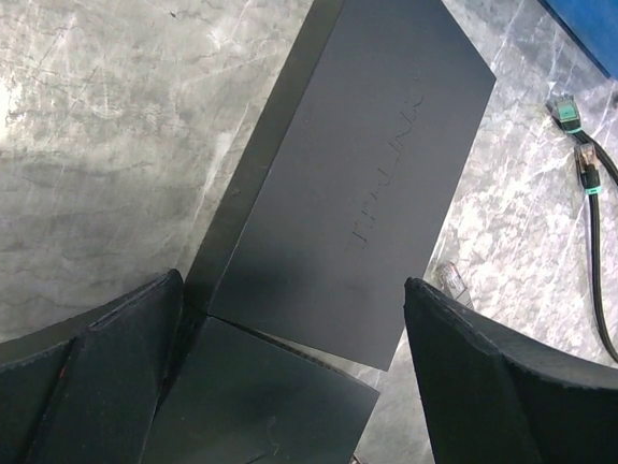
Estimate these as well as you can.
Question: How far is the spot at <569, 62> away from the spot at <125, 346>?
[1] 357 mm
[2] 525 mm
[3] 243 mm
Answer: 1

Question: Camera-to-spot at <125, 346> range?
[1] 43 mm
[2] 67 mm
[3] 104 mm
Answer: 3

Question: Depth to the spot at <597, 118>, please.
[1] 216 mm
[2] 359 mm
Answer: 2

